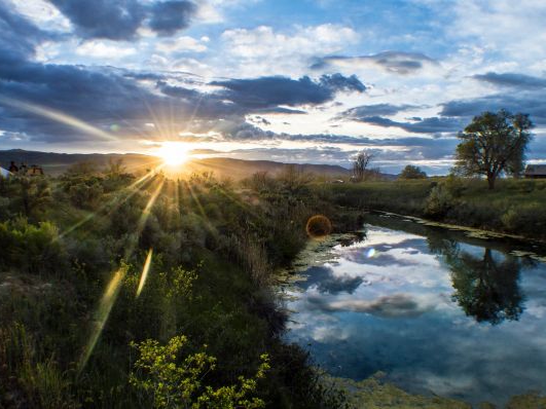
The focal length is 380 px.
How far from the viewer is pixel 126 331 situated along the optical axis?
5.99 meters

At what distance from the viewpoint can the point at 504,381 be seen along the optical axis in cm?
860

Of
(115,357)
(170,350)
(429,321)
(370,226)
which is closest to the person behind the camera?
(170,350)

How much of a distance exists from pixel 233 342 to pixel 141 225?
5457 millimetres

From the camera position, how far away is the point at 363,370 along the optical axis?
8904 millimetres

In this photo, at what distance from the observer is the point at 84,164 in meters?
30.1

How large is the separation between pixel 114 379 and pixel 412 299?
11773 millimetres

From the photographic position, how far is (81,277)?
7408mm

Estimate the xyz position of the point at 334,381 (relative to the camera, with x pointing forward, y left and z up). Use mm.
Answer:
(8141, -1308, -3767)

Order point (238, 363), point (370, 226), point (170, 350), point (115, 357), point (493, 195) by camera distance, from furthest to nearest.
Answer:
point (493, 195) → point (370, 226) → point (238, 363) → point (115, 357) → point (170, 350)

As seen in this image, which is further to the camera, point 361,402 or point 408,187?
point 408,187

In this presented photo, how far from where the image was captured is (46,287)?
636 centimetres

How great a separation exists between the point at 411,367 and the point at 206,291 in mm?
5268

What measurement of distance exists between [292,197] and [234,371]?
25809 mm

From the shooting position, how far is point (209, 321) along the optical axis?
7577mm

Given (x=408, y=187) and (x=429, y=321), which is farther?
(x=408, y=187)

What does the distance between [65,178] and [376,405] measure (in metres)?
16.5

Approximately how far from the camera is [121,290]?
736cm

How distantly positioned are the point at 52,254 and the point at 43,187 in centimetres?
419

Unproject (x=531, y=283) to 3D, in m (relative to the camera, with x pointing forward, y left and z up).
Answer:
(16.54, -11.09, -3.38)

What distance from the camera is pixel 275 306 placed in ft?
36.3

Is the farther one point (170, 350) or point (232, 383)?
point (232, 383)

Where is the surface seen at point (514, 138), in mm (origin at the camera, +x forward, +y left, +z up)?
(40081, -25162, 6900)
